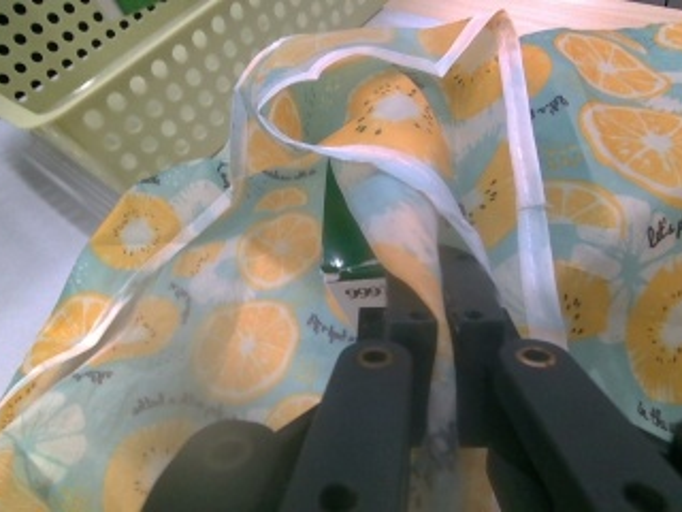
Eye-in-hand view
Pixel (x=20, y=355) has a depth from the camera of 26.6 centimetres.
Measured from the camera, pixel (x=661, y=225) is 15.5 centimetres away.
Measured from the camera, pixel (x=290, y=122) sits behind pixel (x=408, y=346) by 10.3 centimetres.
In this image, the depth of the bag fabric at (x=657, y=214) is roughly 15.4 centimetres.
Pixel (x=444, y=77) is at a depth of 17.0 centimetres.
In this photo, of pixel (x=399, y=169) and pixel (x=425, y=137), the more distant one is pixel (x=425, y=137).
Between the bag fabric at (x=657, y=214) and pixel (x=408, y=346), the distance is 12.8 centimetres.
